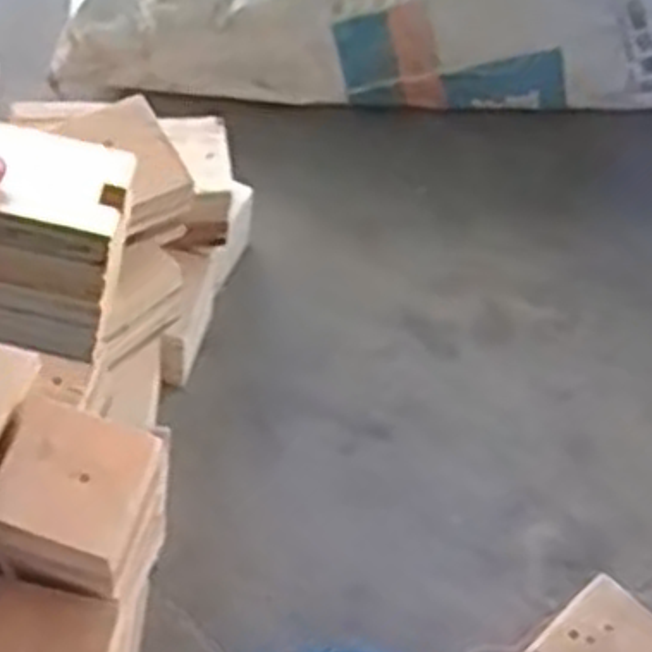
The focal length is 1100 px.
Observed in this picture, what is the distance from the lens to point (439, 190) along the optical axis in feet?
3.875

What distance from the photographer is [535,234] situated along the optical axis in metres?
1.154

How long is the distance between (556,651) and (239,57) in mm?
680

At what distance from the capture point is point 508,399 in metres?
1.038

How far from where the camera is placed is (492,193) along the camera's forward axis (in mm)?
1185

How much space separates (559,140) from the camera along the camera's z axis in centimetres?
123.2

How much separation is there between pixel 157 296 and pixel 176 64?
14.59 inches

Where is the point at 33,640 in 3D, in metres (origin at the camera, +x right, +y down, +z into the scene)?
(-0.188, 0.202, 0.677)

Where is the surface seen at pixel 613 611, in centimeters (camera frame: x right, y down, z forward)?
(22.1, 22.1, 85.3)

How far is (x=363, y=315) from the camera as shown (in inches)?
42.26

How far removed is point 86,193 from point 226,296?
49.7 cm

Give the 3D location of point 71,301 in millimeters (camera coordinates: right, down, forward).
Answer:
(-127, -12, 547)

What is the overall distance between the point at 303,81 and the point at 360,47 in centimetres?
6.6

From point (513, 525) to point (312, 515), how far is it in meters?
0.178

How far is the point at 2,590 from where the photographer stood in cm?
69.5

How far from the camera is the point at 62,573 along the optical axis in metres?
0.673

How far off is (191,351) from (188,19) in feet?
1.208

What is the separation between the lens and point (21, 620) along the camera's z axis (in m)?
0.682
